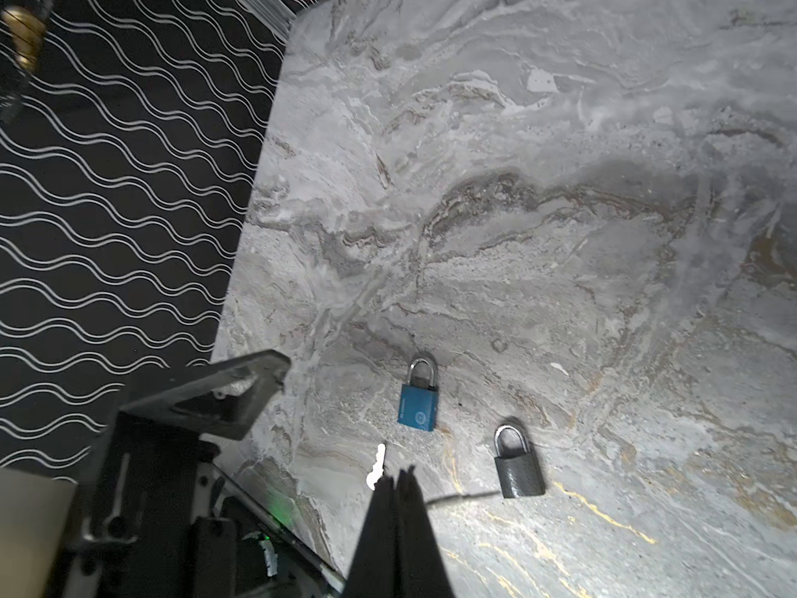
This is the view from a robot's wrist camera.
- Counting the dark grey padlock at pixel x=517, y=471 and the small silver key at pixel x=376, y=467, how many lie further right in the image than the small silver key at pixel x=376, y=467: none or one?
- one
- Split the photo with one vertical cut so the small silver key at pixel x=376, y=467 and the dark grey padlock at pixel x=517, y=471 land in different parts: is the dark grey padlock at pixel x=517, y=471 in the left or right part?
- right
